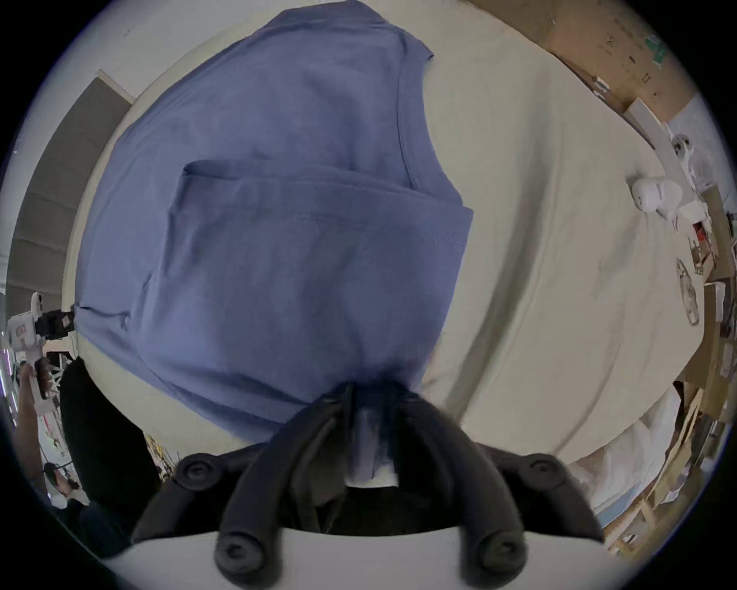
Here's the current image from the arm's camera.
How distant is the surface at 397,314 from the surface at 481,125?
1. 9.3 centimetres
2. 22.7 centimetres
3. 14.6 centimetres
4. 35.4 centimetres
3
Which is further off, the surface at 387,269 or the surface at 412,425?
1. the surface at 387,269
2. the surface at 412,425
1
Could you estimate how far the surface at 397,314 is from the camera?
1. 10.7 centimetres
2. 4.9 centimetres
1
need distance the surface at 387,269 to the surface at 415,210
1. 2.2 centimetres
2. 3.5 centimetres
2
